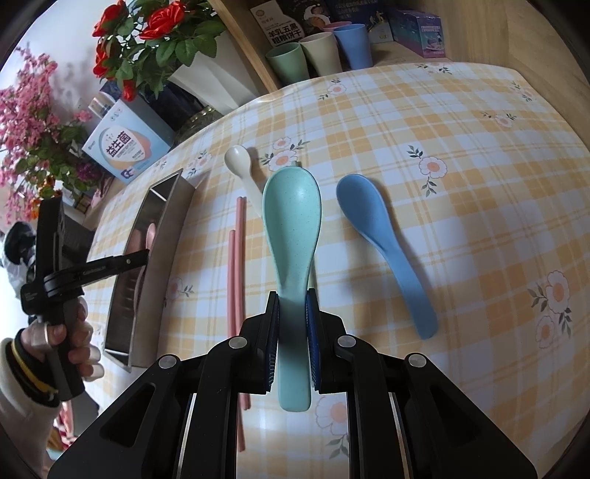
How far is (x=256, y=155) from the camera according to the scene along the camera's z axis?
0.987ft

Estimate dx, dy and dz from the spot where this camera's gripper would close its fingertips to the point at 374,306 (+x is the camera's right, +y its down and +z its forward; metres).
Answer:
(0.061, 0.009, 0.030)

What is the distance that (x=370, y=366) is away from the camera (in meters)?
0.063

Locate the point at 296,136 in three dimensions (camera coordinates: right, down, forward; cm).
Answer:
(0.7, -14.8, 28.7)

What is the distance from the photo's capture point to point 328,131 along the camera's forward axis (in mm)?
267

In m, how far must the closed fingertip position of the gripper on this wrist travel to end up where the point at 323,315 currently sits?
0.035

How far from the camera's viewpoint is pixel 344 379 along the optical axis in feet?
0.211

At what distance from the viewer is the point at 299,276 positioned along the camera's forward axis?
0.122 meters

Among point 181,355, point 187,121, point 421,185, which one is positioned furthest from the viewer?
point 187,121

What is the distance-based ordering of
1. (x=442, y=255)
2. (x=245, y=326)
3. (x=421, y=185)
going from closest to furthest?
(x=245, y=326), (x=442, y=255), (x=421, y=185)

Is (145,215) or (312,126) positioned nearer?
(312,126)

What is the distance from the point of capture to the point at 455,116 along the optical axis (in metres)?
0.199

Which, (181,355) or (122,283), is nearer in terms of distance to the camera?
(181,355)

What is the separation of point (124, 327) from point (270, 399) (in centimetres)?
24.8

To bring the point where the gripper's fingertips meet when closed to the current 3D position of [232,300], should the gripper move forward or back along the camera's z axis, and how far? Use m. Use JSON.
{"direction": "forward", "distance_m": 0.081}

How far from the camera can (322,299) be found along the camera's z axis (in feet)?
0.584

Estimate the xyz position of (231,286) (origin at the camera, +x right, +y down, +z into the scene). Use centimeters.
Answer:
(-5.8, 4.1, 21.7)

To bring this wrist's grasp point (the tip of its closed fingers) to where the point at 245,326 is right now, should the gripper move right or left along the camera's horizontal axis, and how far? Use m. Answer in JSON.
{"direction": "left", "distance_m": 0.020}

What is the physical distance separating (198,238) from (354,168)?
0.669 feet

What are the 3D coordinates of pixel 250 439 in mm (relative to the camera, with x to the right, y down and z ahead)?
(-35, 168, 141)

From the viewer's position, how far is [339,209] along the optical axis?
0.209 meters

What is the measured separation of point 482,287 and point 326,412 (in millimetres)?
151

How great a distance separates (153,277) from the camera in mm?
239

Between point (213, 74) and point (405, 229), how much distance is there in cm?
40.7

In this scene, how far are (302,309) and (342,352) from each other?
0.042 metres

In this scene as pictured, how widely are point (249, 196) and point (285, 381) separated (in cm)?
19.0

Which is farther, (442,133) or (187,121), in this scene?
(187,121)
